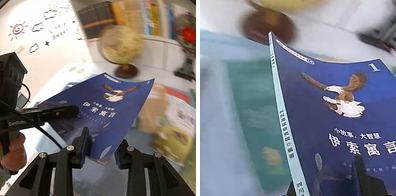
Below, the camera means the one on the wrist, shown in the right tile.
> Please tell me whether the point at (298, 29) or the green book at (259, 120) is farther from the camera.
the point at (298, 29)
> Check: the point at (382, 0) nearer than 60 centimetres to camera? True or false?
true
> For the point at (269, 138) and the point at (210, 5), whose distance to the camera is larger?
the point at (210, 5)
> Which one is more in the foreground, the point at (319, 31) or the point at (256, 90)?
the point at (256, 90)
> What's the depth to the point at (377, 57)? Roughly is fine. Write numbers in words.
fifty-three centimetres
